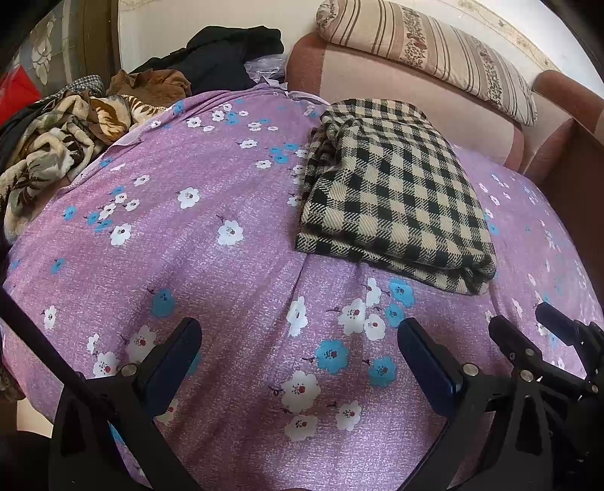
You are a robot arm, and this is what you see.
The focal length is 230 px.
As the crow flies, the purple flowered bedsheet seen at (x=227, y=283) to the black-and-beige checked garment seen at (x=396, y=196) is six inches.
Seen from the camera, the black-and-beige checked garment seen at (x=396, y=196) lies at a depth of seven inches.
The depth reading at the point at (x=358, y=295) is seven inches.
